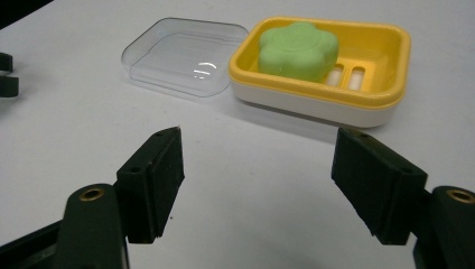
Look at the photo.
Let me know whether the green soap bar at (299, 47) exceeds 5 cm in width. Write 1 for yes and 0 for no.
1

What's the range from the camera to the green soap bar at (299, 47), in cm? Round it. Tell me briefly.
From the lens, the green soap bar at (299, 47) is about 18 cm away.

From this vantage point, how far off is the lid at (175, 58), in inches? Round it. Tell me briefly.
The range from the camera to the lid at (175, 58) is 11 in.

